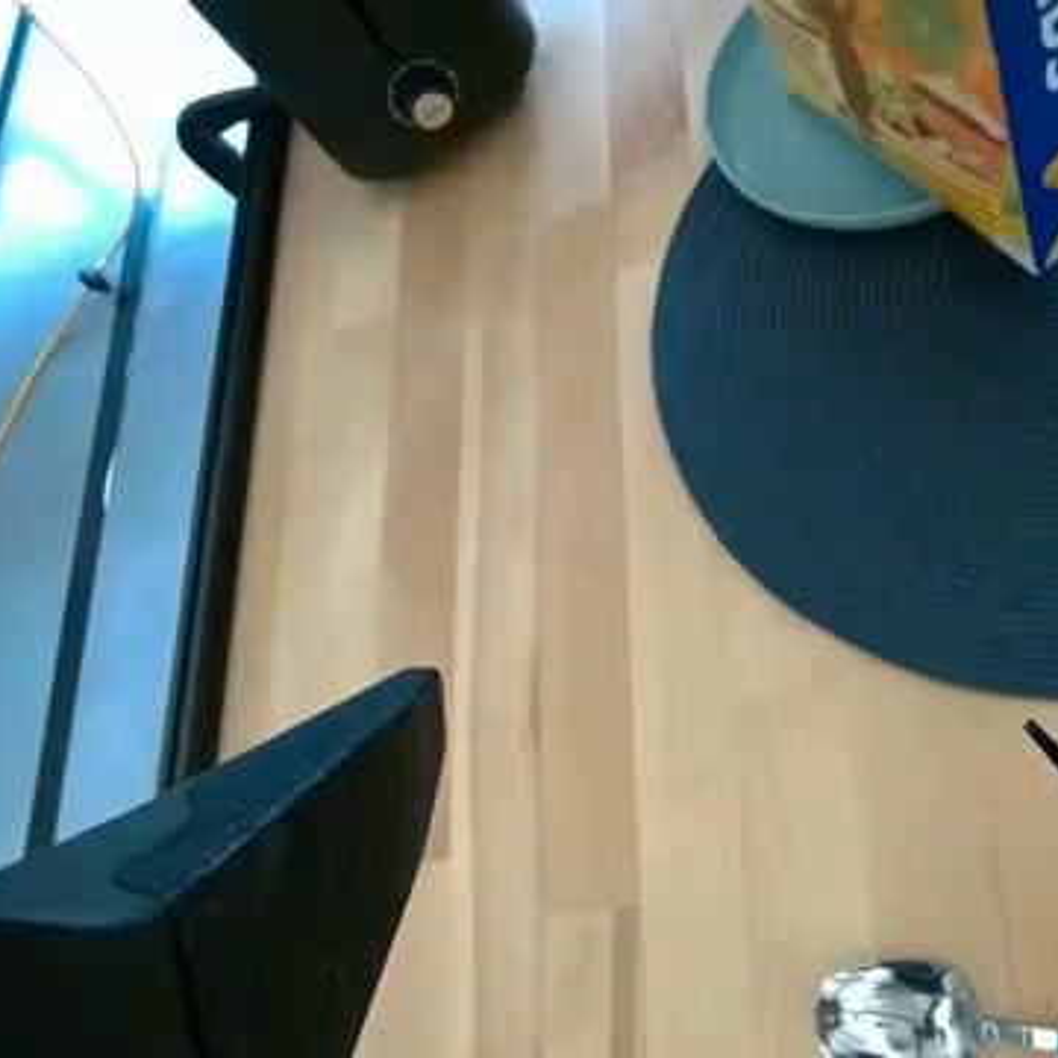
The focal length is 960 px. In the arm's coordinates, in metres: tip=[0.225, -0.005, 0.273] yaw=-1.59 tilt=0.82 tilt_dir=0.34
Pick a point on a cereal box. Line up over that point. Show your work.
Cereal box: at (983, 86)
Where the gripper would land: (959, 870)
Offset right in the picture ≈ 0.051 m
Offset up in the picture ≈ 0.250 m
Picture right, in the arm's axes = (cos(yaw), sin(yaw)) = (cos(-1.59), sin(-1.59)) = (-0.019, -1.000)
Picture up, in the arm's axes = (-sin(yaw), cos(yaw)) = (1.000, -0.019)
Move = offset right · picture right + offset up · picture up = 0.051 · (-0.019, -1.000) + 0.250 · (1.000, -0.019) = (0.249, -0.056) m
Goal = tip + move = (0.225, -0.005) + (0.249, -0.056) = (0.474, -0.061) m
Distance to move = √(0.249² + (-0.056)²) = 0.255 m
Lined up to begin with (within 0.02 m)? 0.255 ≥ 0.02, so no
